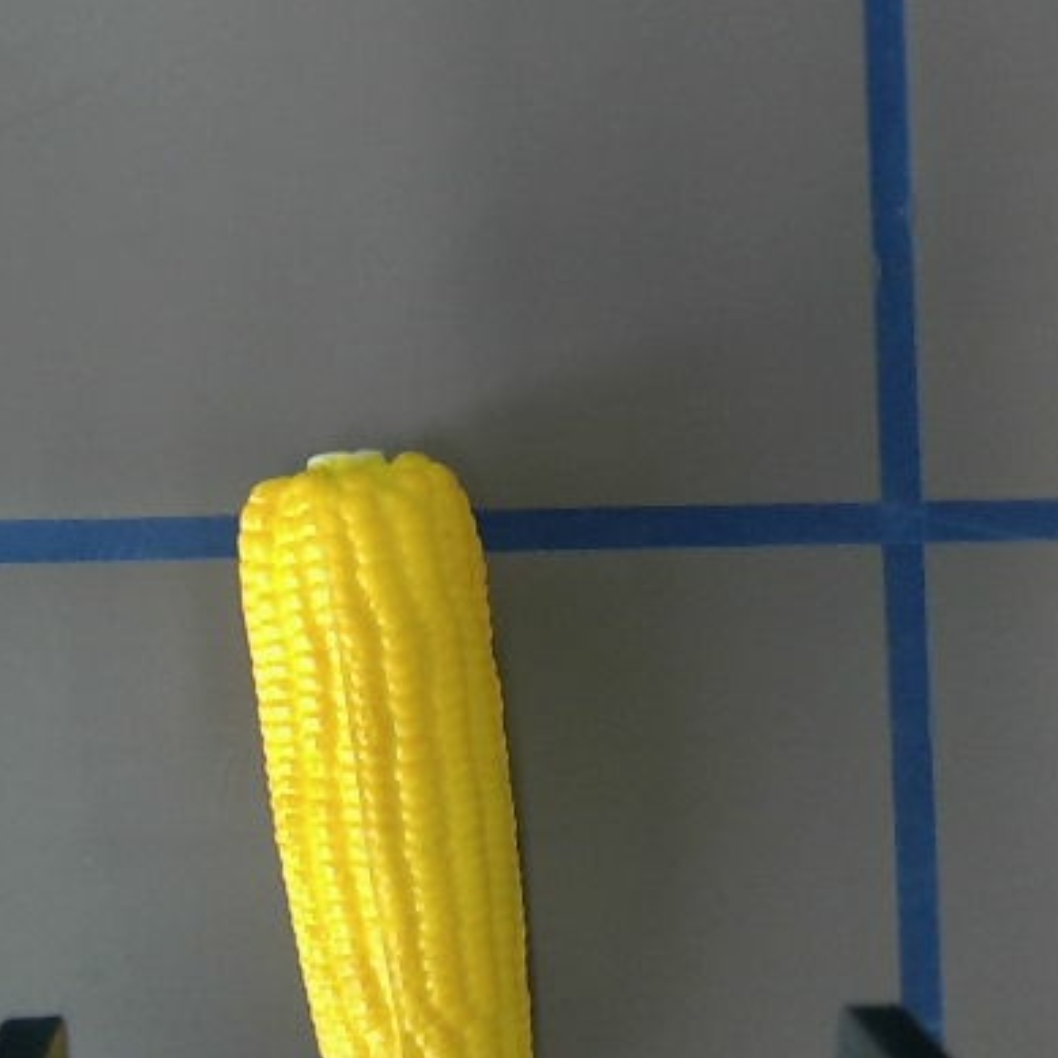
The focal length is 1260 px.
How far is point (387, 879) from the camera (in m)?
0.24
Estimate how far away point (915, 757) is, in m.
0.29
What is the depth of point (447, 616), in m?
0.25
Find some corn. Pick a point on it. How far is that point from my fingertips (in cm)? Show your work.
Where the fingertips would meet: at (441, 1040), depth ≈ 16.0 cm
Corn: at (365, 591), depth ≈ 24.4 cm
Ahead = object depth - fingertip depth = 24.4 - 16.0 = 8.4 cm
Right of the fingertips ≈ -0.9 cm
Down from the fingertips ≈ -5.7 cm
Distance = √(ahead² + right² + down²) = √(8.4² + (-0.9)² + (-5.7)²) = 10.2 cm
